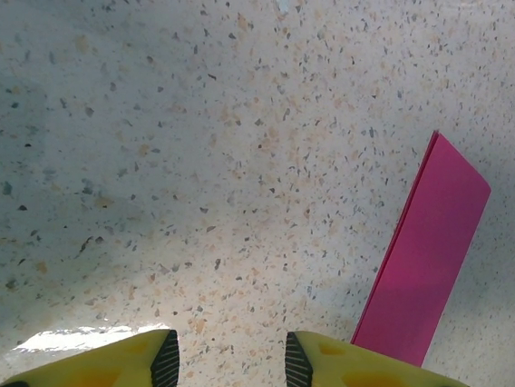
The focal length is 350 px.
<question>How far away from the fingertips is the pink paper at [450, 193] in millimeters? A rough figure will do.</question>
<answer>195</answer>
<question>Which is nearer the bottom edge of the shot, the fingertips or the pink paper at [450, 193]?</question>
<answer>the fingertips</answer>
